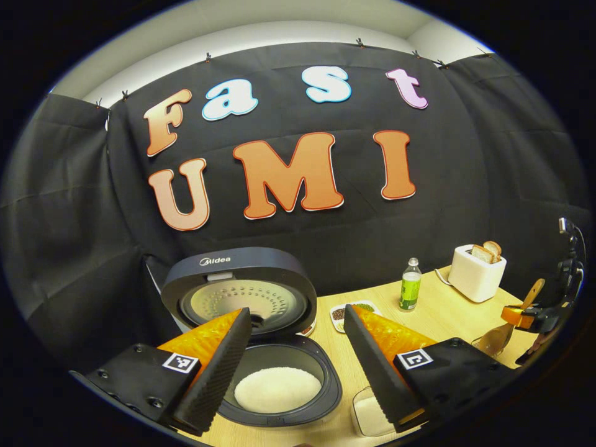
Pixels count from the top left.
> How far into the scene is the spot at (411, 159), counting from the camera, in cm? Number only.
65.1
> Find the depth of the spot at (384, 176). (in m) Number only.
0.670
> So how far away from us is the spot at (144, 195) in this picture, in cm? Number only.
74.9
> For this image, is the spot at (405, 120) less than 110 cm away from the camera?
yes
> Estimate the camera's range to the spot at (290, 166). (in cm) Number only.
68.0
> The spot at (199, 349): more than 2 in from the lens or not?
yes
